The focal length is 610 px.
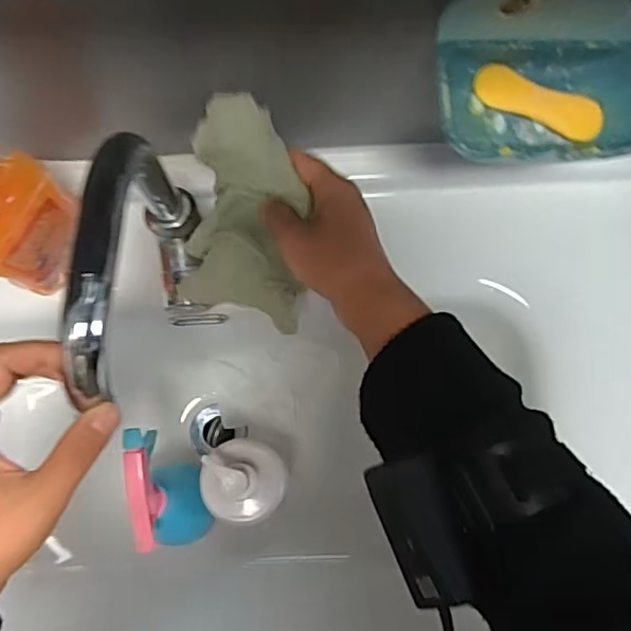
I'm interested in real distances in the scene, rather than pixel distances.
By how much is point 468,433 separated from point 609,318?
1.028ft

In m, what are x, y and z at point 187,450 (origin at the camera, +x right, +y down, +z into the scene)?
(-0.140, 0.148, 0.657)

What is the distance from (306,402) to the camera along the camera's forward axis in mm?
627

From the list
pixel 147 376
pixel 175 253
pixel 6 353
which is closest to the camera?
pixel 6 353

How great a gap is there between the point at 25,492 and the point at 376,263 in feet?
0.72

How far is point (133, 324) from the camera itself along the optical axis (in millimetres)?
645

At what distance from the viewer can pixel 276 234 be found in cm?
38.7

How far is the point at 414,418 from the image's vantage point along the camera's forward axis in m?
0.34

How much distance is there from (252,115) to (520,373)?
1.049 feet

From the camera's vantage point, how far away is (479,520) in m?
0.29

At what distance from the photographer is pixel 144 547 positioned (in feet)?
1.49

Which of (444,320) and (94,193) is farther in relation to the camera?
(444,320)

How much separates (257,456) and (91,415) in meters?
0.24

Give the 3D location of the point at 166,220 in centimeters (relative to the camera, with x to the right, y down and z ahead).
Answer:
(-10.8, -6.7, 43.8)

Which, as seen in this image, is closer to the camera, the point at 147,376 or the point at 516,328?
the point at 516,328

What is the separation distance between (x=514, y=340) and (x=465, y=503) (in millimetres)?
279

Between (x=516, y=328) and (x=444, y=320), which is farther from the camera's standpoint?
(x=516, y=328)

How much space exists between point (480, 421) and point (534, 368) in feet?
0.82

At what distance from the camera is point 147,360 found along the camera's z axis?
65.3 cm

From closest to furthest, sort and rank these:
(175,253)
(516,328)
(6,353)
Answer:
(6,353)
(175,253)
(516,328)

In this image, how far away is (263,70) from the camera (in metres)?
0.52

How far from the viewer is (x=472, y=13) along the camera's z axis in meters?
0.36

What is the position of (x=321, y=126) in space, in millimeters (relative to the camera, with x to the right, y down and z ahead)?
(4, -165, 542)
